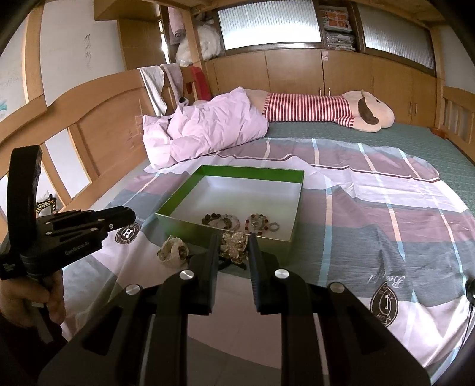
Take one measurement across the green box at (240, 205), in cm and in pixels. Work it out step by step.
Real span ≈ 28.2 cm
Endpoints: (175, 191), (296, 218)
Span in pixels = √((296 - 175)² + (218 - 191)²) = 124 px
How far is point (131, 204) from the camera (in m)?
0.53
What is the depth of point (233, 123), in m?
0.72
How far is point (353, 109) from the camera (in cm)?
76.9
